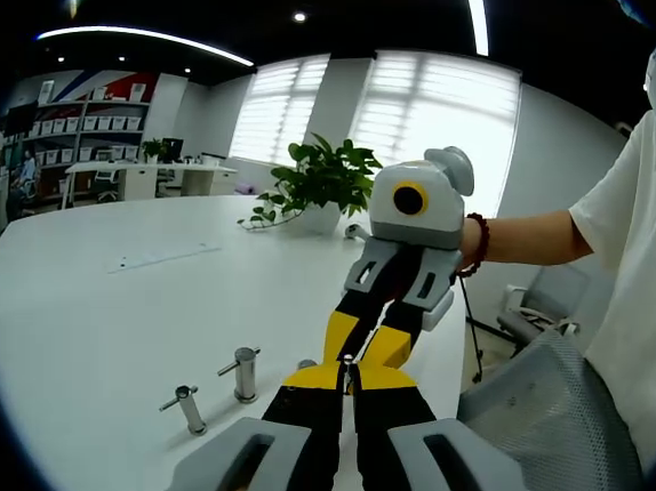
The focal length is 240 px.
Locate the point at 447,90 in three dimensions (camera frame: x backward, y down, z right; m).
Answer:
(-1.909, -1.637, 1.200)

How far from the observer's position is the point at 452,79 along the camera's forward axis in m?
1.853

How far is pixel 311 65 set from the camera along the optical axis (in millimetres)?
2803

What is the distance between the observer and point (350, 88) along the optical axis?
96.48 inches

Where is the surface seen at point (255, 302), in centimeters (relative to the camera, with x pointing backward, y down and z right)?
(-38.5, 9.3, -12.3)

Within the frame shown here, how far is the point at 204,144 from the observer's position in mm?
4309

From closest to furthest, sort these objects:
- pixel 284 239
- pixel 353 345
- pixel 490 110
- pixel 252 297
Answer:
1. pixel 353 345
2. pixel 252 297
3. pixel 284 239
4. pixel 490 110

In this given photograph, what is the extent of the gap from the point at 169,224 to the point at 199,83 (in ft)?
17.727

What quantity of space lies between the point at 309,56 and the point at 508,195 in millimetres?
3264

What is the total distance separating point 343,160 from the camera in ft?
2.761

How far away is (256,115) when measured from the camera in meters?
3.471

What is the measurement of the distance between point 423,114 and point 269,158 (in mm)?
2245

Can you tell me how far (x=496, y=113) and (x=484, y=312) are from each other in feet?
6.577

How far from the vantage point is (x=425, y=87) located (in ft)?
6.651

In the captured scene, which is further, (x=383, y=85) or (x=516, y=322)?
(x=383, y=85)

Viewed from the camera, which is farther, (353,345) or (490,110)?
(490,110)

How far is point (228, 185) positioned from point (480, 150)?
121.88 inches

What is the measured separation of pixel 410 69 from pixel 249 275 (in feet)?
9.227

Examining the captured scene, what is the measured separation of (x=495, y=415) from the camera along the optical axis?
18.1 centimetres

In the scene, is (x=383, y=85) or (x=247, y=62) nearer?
(x=383, y=85)

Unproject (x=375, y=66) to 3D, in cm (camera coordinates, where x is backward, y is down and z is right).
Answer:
(-228.0, -215.9, 52.2)

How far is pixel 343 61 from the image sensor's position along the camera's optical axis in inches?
96.08

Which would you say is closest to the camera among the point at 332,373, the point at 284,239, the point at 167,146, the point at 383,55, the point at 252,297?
the point at 332,373
